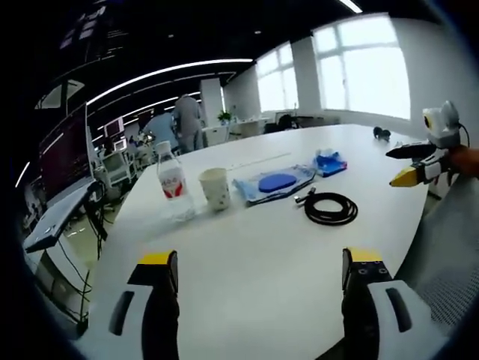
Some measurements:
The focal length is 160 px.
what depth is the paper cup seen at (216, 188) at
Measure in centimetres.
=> 32.2 cm.
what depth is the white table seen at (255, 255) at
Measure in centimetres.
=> 22.8 cm.
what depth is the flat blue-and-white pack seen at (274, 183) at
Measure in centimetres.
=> 41.2 cm.
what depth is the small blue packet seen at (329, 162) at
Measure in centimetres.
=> 48.2 cm.
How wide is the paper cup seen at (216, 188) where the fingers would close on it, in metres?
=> 0.055 m.
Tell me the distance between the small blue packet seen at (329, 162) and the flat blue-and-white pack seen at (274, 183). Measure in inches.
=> 8.7 in.
